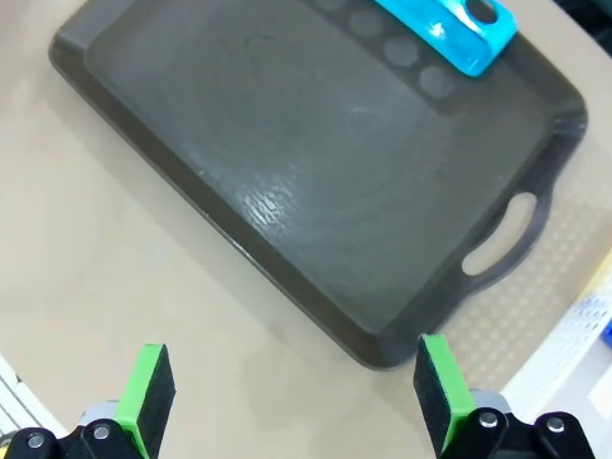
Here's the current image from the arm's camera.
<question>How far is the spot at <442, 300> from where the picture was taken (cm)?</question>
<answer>32.6 cm</answer>
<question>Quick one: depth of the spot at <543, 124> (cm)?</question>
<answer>35.3 cm</answer>
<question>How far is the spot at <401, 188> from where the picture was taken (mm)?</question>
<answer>345 mm</answer>
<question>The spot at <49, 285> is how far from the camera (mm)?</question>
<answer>339 mm</answer>
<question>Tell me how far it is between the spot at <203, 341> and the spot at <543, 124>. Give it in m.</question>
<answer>0.333 m</answer>
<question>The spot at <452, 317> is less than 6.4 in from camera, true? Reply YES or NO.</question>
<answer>NO</answer>
